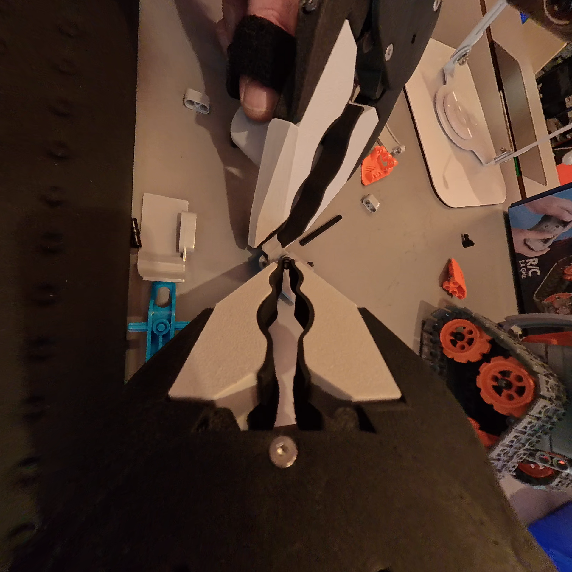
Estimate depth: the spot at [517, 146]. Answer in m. Around 0.387 m.
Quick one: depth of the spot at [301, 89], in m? Around 0.096 m.
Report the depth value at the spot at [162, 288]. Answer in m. Around 0.134 m.
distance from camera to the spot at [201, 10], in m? Around 0.174 m.
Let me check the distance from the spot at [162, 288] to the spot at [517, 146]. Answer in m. Around 0.557 m.
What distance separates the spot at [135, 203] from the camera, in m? Around 0.136 m.
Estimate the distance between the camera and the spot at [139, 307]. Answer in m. Around 0.129 m.
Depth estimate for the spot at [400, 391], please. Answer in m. Around 0.065 m.
